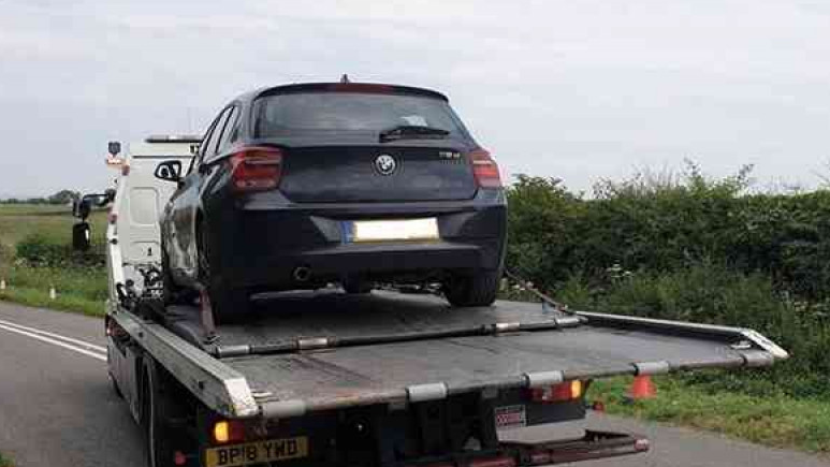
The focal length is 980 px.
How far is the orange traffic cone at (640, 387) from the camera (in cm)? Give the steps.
Opposite edges: (628, 391), (656, 391)
Real size ≈ 27.5 cm
Size in pixels = 656 − 628 = 28 px
Distance from the camera = focal length × real size ÷ size in pixels = 980 × 27.5 ÷ 28 = 962.5 cm
